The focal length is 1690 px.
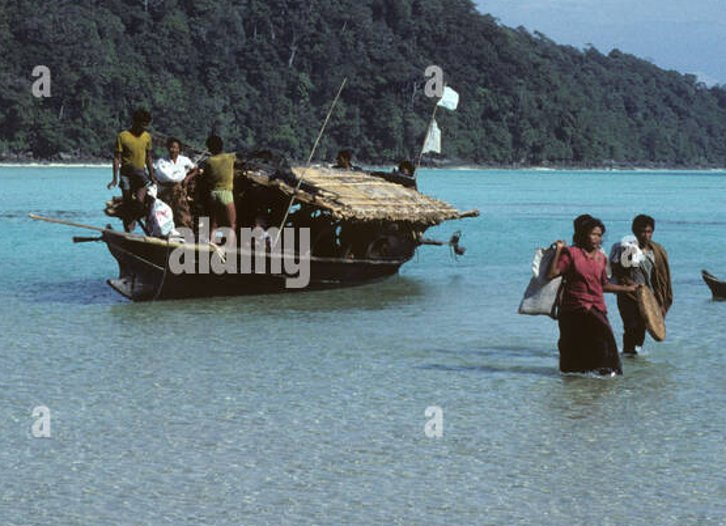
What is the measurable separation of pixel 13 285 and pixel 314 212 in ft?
15.4

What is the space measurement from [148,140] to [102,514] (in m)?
12.6

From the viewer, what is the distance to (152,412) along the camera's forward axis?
12.4 meters

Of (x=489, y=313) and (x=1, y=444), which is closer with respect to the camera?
(x=1, y=444)

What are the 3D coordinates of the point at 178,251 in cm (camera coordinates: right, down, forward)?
(-228, -14, 2090)

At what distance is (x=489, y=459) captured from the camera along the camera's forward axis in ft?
34.7

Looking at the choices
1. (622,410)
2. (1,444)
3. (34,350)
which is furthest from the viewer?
(34,350)

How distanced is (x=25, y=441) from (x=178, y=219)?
438 inches

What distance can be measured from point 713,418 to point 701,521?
3858 millimetres

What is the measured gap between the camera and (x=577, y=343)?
14.6 meters

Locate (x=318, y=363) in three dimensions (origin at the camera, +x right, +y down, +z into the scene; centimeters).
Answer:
(-41, 93, 1571)

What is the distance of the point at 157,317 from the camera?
19.9 m

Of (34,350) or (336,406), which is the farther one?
(34,350)

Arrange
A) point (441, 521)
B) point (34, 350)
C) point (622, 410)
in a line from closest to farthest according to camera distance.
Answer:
point (441, 521)
point (622, 410)
point (34, 350)

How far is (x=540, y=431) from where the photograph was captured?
38.4ft

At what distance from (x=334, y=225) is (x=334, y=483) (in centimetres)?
1542

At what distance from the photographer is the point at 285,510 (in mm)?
8904

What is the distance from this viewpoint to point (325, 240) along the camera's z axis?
2517 centimetres

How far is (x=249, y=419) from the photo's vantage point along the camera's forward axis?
39.8 ft

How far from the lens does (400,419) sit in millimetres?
12282

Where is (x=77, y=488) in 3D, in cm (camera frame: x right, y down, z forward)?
(-160, 127, 940)

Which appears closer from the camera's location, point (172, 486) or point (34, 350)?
point (172, 486)

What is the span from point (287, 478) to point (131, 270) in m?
11.9
